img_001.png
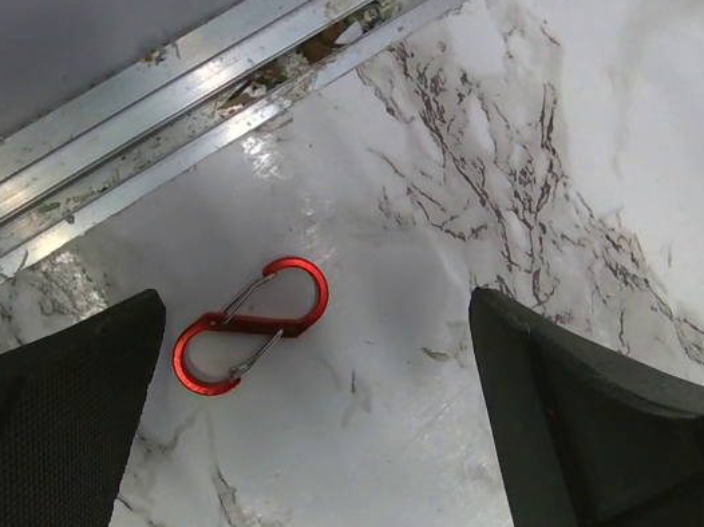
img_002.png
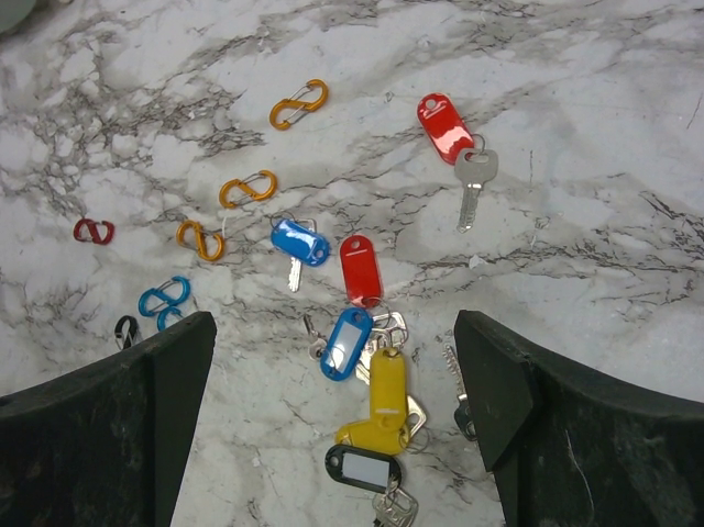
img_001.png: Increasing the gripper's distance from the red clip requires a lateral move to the right.
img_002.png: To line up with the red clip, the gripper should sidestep left.
